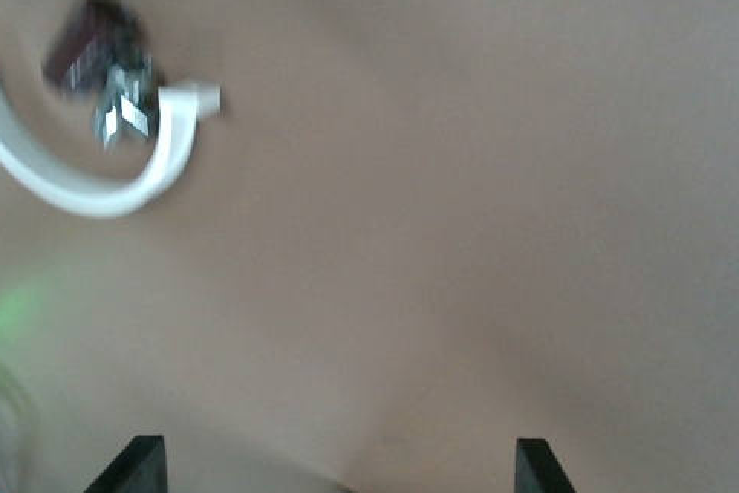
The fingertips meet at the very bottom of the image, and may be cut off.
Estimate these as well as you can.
Left/right offset of the white curved strip located at x=72, y=190 with respect to the end effector?
=> left 19.3 centimetres
What depth does the camera see the white curved strip located at x=72, y=190 at?
=> 39.2 centimetres
